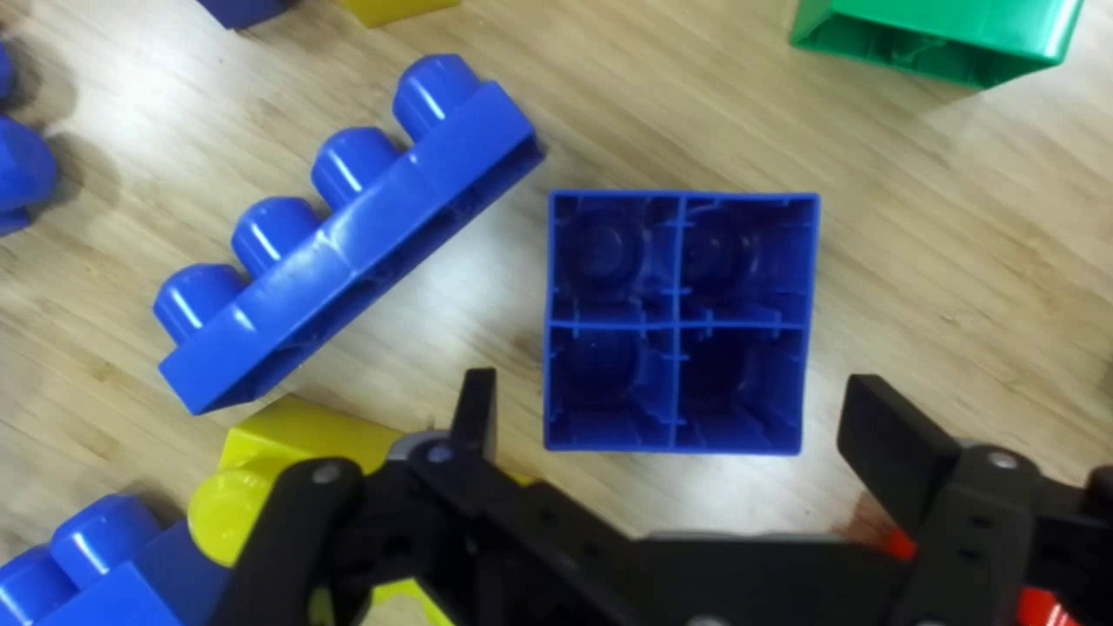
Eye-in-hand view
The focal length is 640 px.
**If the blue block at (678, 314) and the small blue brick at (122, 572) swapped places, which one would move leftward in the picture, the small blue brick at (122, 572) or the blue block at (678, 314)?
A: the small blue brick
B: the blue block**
B: the blue block

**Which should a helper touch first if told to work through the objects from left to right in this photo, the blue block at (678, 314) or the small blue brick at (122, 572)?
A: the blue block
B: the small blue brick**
B: the small blue brick

